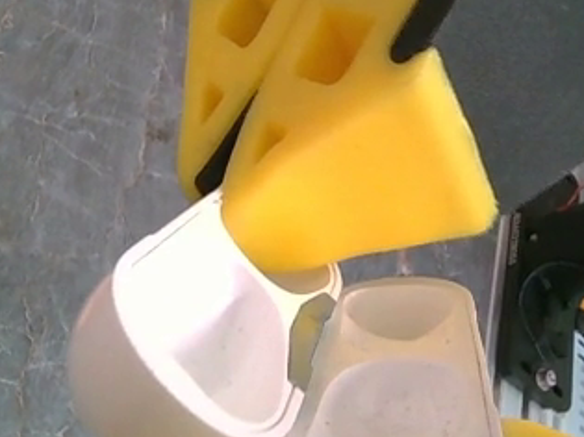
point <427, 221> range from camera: 101 millimeters
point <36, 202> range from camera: 278 millimeters
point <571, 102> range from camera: 104 millimeters
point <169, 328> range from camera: 66 millimeters
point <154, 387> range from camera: 61 millimeters
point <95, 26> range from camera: 317 millimeters
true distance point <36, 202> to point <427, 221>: 209 millimeters
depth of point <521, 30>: 90 millimeters
